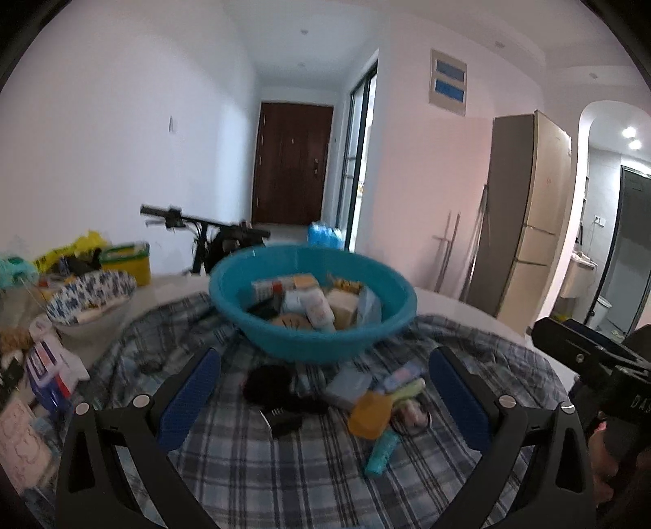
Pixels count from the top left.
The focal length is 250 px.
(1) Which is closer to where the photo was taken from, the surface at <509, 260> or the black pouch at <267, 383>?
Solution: The black pouch at <267, 383> sits closer.
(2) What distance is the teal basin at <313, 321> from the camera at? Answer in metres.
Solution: About 0.381 m from the camera.
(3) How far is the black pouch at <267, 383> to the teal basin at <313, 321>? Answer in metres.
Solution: Just about 0.146 m.
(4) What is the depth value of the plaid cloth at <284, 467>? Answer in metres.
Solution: Its depth is about 0.199 m.
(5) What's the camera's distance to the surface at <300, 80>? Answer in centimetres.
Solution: Roughly 290.0 cm from the viewpoint.
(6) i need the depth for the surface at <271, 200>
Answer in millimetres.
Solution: I'd estimate 4045 mm.
